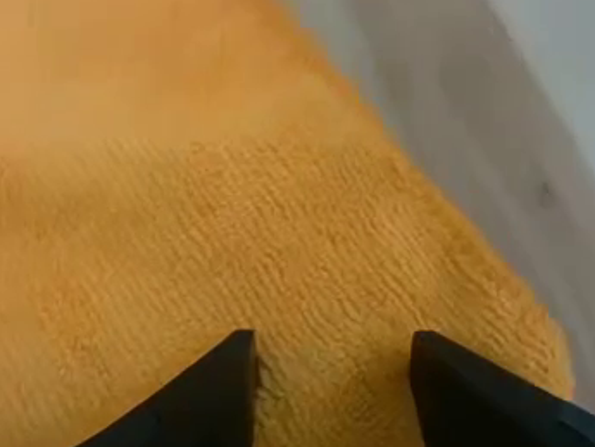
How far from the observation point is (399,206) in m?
0.124

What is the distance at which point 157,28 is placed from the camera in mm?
142

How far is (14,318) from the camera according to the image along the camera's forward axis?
118 millimetres

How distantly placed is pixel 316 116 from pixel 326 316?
4.8 cm

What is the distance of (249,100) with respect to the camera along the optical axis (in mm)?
136

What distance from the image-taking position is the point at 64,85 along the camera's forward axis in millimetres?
138

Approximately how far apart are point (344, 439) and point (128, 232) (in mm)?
65

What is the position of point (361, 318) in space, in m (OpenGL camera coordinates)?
(0.013, -0.019, -0.114)

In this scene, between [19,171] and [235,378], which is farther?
[19,171]

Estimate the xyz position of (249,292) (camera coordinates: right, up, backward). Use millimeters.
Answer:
(-10, -15, -118)

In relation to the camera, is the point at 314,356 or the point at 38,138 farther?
the point at 38,138

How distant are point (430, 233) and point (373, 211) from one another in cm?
1.3

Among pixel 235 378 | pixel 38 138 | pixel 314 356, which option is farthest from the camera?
pixel 38 138

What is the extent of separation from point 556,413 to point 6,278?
11.1 cm

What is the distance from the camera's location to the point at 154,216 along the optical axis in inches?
4.95

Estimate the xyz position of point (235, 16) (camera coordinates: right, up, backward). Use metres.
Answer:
(-0.016, 0.052, -0.143)

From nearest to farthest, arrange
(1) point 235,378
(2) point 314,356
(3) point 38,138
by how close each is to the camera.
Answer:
(1) point 235,378 → (2) point 314,356 → (3) point 38,138

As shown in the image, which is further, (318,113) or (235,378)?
(318,113)

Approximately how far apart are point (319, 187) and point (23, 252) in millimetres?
69

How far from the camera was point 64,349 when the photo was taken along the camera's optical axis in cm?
11.5

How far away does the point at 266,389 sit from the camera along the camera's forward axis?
11.0 cm

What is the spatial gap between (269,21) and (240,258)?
0.203ft

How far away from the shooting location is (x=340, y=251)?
11.9 centimetres
